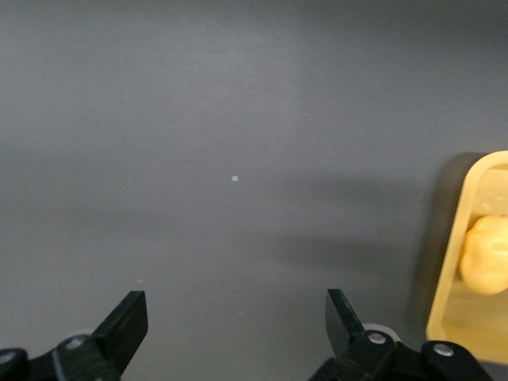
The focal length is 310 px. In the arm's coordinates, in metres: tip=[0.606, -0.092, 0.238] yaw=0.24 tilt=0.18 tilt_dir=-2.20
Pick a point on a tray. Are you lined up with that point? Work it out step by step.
Tray: at (453, 302)
Where the gripper would land: (274, 203)
Error right in the picture ≈ 0.231 m
Error up in the picture ≈ -0.128 m
Picture right, in the arm's axes = (cos(yaw), sin(yaw)) = (cos(0.24), sin(0.24)) = (0.971, 0.238)
Picture up, in the arm's axes = (-sin(yaw), cos(yaw)) = (-0.238, 0.971)
Move = error right * picture right + error up * picture up = 0.231 * (0.971, 0.238) + (-0.128) * (-0.238, 0.971) = (0.255, -0.069) m
New position = tip + move = (0.606, -0.092) + (0.255, -0.069) = (0.861, -0.161) m
Distance to move = sqrt(0.255^2 + (-0.069)^2) = 0.264 m
Lined up (within 0.02 m)? 0.264 >= 0.02, so no
